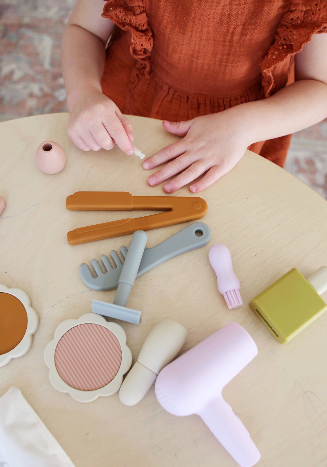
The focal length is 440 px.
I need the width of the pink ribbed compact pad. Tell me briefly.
Close to 2.6in.
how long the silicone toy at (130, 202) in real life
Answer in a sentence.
My estimate is 6.1in.
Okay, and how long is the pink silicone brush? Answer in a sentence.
It comes to about 2.7in.
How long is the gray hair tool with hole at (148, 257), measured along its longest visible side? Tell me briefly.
Probably 5.7in.
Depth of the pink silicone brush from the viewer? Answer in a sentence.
It's 17.7in away.
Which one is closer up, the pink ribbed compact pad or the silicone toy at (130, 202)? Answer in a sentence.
The pink ribbed compact pad is the nearer one.
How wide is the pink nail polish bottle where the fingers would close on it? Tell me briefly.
About 1.3in, judging by the image.
